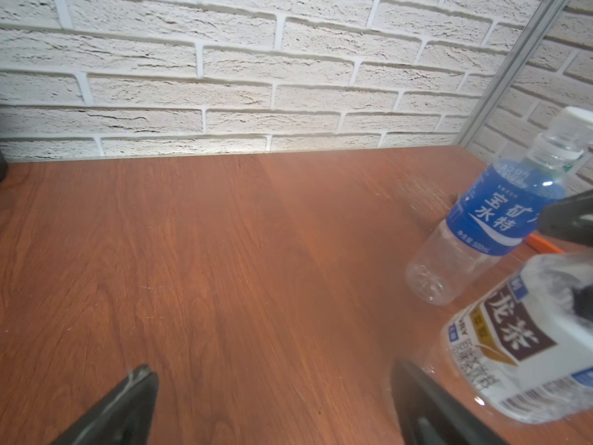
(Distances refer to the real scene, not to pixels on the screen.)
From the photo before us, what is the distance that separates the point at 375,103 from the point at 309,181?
270mm

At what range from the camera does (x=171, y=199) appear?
0.377 metres

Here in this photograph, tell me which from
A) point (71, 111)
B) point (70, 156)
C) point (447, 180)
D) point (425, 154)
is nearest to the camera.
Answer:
point (71, 111)

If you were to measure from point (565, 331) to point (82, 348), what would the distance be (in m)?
0.341

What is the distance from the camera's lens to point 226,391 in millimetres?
218

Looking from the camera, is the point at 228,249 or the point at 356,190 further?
the point at 356,190

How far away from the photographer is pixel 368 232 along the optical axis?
409 millimetres

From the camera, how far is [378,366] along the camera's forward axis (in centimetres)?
26.1

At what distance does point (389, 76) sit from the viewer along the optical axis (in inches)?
22.51

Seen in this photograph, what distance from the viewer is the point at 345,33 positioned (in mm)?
479

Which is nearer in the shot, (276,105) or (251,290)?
(251,290)

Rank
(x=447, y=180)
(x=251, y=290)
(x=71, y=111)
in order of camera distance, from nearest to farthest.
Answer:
1. (x=251, y=290)
2. (x=71, y=111)
3. (x=447, y=180)

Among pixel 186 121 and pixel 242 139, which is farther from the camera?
pixel 242 139

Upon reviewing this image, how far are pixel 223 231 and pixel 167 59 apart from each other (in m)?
0.285

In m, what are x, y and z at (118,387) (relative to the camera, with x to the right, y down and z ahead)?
(-0.056, 0.048, 0.072)

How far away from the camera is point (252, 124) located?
0.522 m

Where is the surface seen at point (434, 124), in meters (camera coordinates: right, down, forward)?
(0.367, -0.246, 0.712)

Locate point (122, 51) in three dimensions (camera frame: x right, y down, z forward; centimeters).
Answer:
(-26.7, -24.5, 36.7)

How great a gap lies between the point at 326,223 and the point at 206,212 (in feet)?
0.617

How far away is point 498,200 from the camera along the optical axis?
0.822 feet

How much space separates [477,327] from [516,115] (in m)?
0.731

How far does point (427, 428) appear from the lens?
0.076 metres

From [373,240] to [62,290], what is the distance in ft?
1.317
